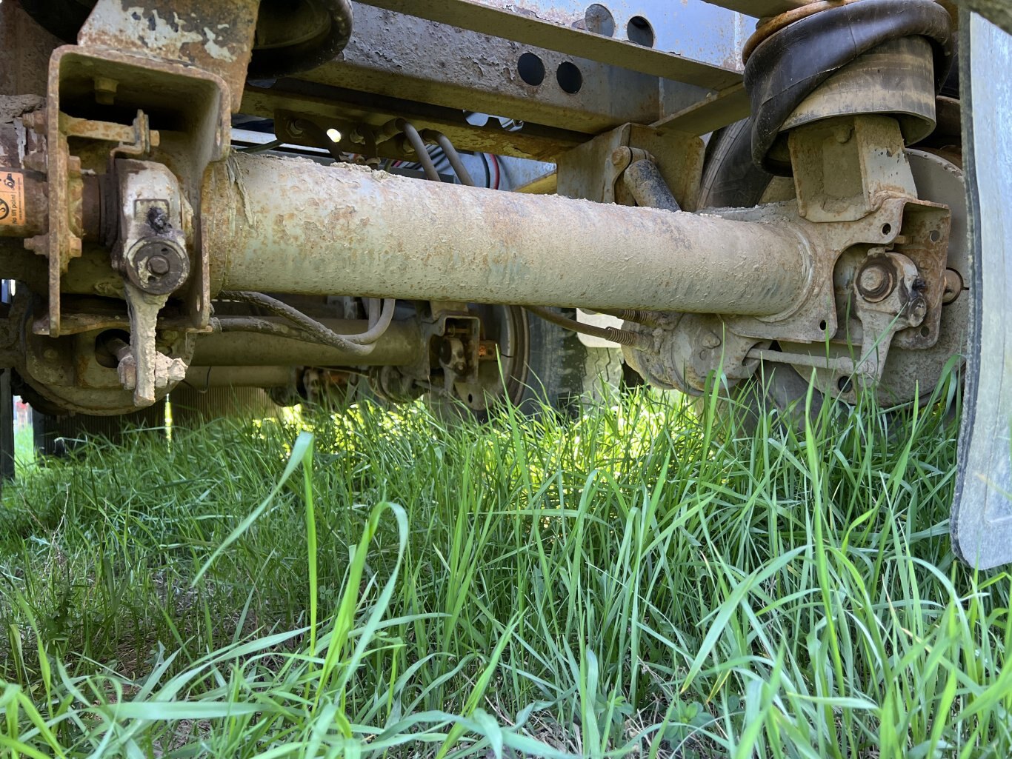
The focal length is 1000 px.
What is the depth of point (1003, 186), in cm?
111.3
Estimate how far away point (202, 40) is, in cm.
114.6
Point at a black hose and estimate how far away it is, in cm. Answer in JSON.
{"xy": [303, 321], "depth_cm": 153.9}
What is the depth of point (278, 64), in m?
1.366
